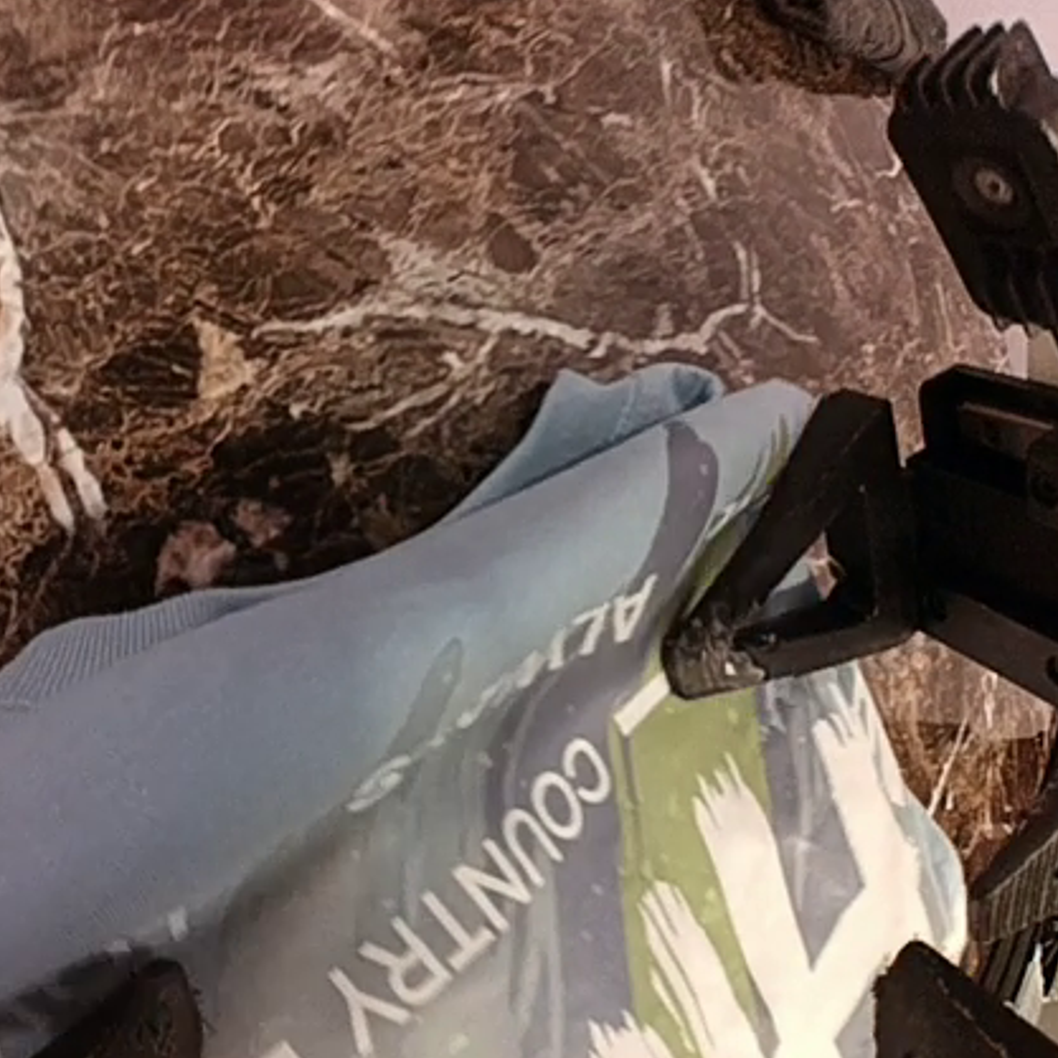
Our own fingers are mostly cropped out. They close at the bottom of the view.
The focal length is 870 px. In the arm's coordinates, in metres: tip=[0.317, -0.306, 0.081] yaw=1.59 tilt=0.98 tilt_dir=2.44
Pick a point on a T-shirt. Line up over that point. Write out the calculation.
T-shirt: at (488, 894)
Spot straight below the gripper: (391, 969)
Offset right in the picture ≈ 0.019 m
Offset up in the picture ≈ 0.010 m
Picture right, in the arm's axes = (cos(yaw), sin(yaw)) = (cos(1.59), sin(1.59)) = (-0.019, 1.000)
Picture up, in the arm's axes = (-sin(yaw), cos(yaw)) = (-1.000, -0.019)
Move = offset right · picture right + offset up · picture up = 0.019 · (-0.019, 1.000) + 0.010 · (-1.000, -0.019) = (-0.010, 0.019) m
Goal = tip + move = (0.317, -0.306) + (-0.010, 0.019) = (0.307, -0.287) m
Distance to move = √((-0.010)² + 0.019²) = 0.021 m
Lined up before moving (within 0.02 m)? 0.021 ≥ 0.02, so no
